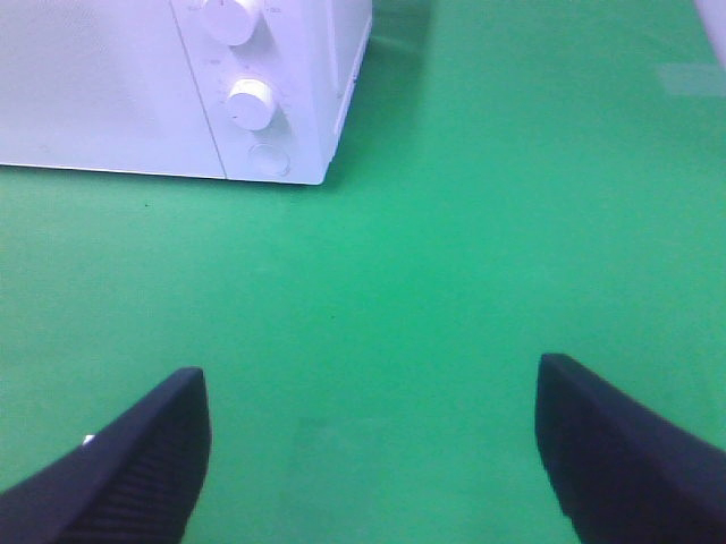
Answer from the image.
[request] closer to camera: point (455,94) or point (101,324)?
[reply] I'd say point (101,324).
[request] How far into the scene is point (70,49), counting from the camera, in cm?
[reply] Depth: 43.9 centimeters.
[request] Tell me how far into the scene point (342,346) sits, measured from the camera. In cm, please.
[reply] Roughly 42.2 centimeters.
